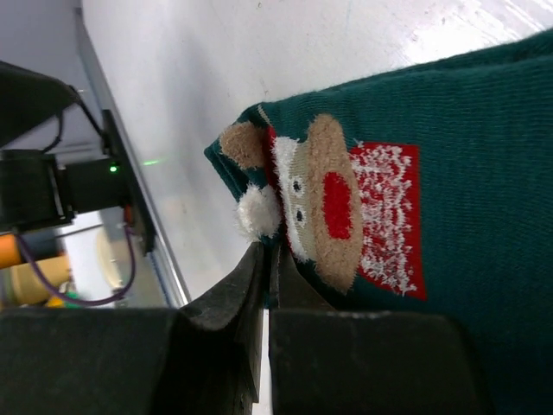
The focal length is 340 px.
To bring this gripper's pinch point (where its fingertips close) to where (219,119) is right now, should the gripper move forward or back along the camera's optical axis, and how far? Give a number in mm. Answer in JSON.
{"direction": "forward", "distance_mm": 44}

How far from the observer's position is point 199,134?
0.225m

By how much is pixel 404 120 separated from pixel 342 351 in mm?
64

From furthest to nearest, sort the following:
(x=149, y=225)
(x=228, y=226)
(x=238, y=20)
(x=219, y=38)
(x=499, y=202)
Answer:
(x=149, y=225) → (x=228, y=226) → (x=219, y=38) → (x=238, y=20) → (x=499, y=202)

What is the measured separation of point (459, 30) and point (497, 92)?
23mm

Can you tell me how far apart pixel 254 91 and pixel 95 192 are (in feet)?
1.041

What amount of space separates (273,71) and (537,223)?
0.109 metres

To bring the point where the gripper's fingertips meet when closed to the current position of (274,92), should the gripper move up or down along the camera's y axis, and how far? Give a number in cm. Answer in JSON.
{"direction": "up", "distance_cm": 6.6}

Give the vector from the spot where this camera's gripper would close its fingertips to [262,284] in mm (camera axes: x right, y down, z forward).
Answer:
(-1, 4, -53)

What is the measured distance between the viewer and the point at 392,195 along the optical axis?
0.087m

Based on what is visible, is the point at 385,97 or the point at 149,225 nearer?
the point at 385,97

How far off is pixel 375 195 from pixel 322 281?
1.56 inches

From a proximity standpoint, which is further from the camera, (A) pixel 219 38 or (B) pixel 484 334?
(A) pixel 219 38

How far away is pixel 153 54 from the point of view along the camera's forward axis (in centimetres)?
27.3

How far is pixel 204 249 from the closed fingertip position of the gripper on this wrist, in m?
0.138

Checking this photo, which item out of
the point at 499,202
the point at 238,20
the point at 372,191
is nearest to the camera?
the point at 499,202

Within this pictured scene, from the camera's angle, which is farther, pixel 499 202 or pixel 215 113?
pixel 215 113

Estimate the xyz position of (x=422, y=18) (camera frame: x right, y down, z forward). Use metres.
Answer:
(0.034, -0.045, 0.082)

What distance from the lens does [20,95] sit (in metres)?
0.171

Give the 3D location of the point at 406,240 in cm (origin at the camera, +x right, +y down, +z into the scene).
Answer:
(3.1, 0.9, 8.6)

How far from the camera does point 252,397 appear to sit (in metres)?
0.080

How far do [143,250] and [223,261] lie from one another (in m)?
0.230

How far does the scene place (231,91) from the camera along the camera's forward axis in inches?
6.82

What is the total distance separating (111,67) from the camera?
0.443 metres

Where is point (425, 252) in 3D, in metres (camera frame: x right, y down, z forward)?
(0.035, 0.011, 0.082)

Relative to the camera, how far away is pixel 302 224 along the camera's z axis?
120 mm

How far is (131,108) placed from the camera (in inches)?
15.31
